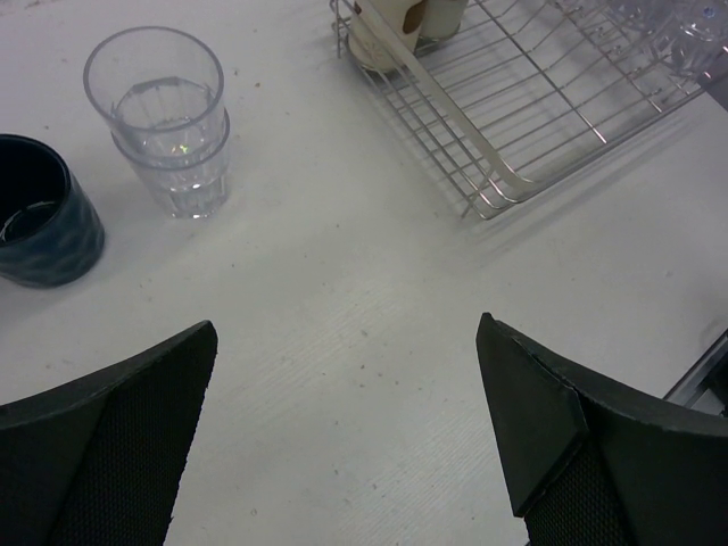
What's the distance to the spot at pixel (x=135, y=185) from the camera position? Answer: Measured from the camera, the spot at pixel (x=135, y=185) is 39.5 cm away.
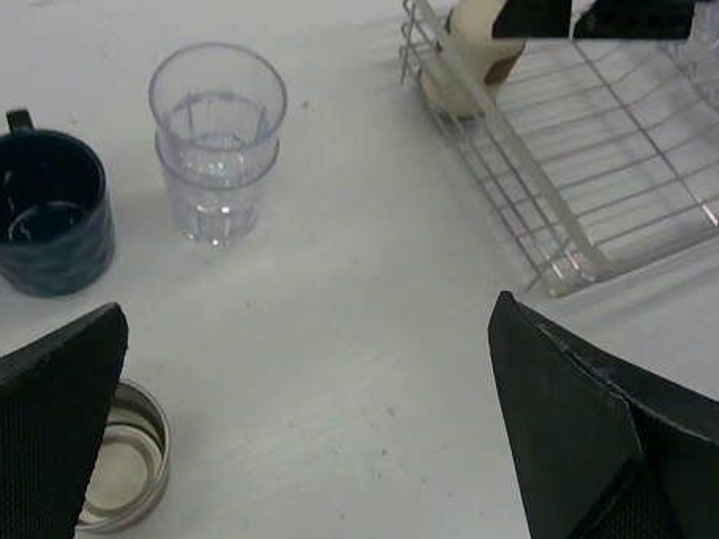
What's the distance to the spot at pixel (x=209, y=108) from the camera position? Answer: Measured from the camera, the spot at pixel (x=209, y=108) is 41.8 cm away.
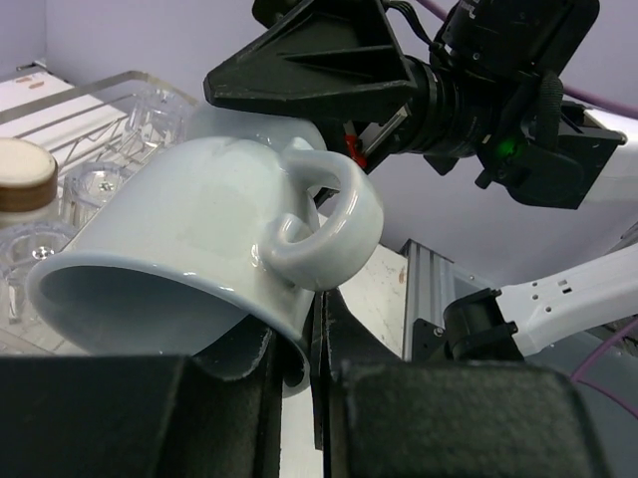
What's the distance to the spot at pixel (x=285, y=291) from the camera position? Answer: Measured from the camera, the spot at pixel (x=285, y=291) is 10.8 cm away.
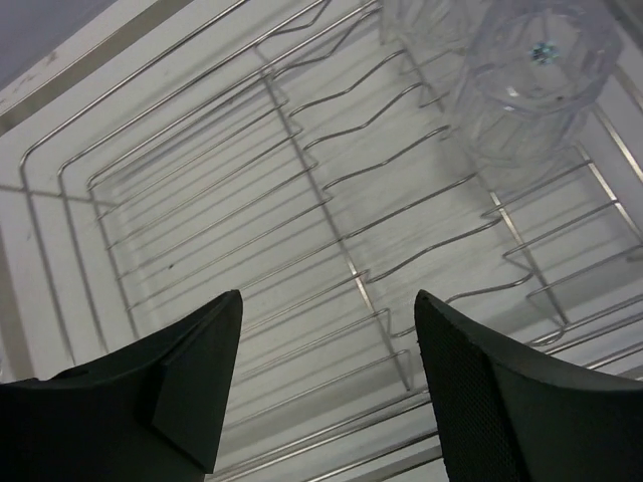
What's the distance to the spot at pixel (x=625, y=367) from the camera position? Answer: Measured from the camera, the spot at pixel (x=625, y=367) is 25.4 cm away.
